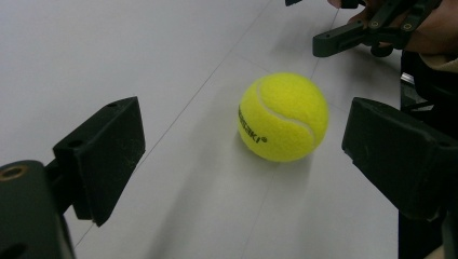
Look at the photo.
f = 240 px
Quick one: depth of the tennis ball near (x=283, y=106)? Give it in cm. 14.6 centimetres
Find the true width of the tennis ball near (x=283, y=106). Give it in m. 0.060 metres
